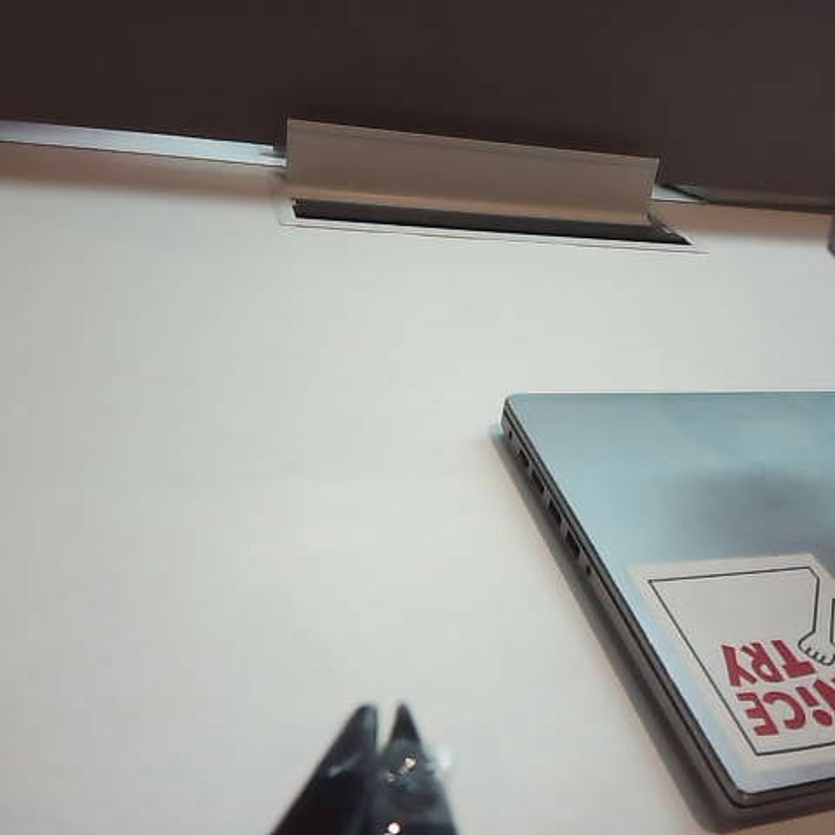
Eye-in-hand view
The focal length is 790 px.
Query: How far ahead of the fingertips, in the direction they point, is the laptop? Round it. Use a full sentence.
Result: To be level with the laptop, the gripper must still advance 21cm.
